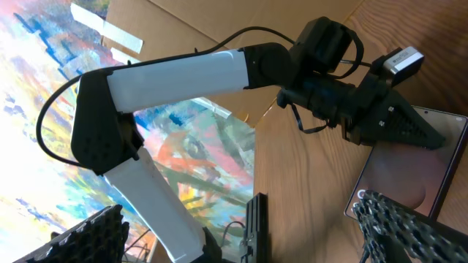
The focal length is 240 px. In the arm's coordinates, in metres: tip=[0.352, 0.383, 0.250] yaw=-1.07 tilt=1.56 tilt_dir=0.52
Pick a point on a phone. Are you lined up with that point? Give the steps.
Phone: at (408, 171)
Going straight down, the gripper lands: below the image
Offset right in the image ≈ 0.041 m
Offset up in the image ≈ 0.168 m
Image right, in the arm's axes = (cos(yaw), sin(yaw)) = (cos(-1.07), sin(-1.07)) = (0.480, -0.877)
Image up, in the arm's axes = (-sin(yaw), cos(yaw)) = (0.877, 0.480)
Move = offset right · image right + offset up · image up = 0.041 · (0.480, -0.877) + 0.168 · (0.877, 0.480) = (0.167, 0.045) m
Goal = tip + move = (0.352, 0.383) + (0.167, 0.045) = (0.519, 0.428) m
Length of the move = √(0.167² + 0.045²) = 0.173 m
Lined up (within 0.02 m)? 0.173 ≥ 0.02, so no
